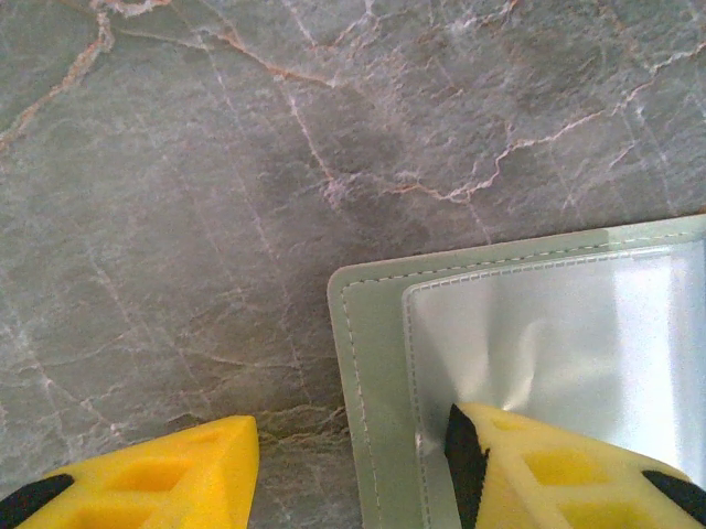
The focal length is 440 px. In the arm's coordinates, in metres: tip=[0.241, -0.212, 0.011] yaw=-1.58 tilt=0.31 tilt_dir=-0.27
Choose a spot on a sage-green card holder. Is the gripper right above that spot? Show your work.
Sage-green card holder: pixel (380, 363)
Going straight down, the gripper lands at: (352, 419)
Error right in the picture ~ 0.006 m
Error up in the picture ~ 0.013 m
Picture right, in the arm's axes = (cos(yaw), sin(yaw)) = (cos(-1.58), sin(-1.58)) = (-0.009, -1.000)
Picture up, in the arm's axes = (-sin(yaw), cos(yaw)) = (1.000, -0.009)
Move = error right * picture right + error up * picture up = 0.006 * (-0.009, -1.000) + 0.013 * (1.000, -0.009) = (0.013, -0.006) m
Goal = tip + move = (0.241, -0.212) + (0.013, -0.006) = (0.254, -0.218) m
Distance to move = sqrt(0.013**2 + (-0.006)**2) = 0.014 m
Lined up (within 0.02 m)? 0.014 < 0.02, so yes
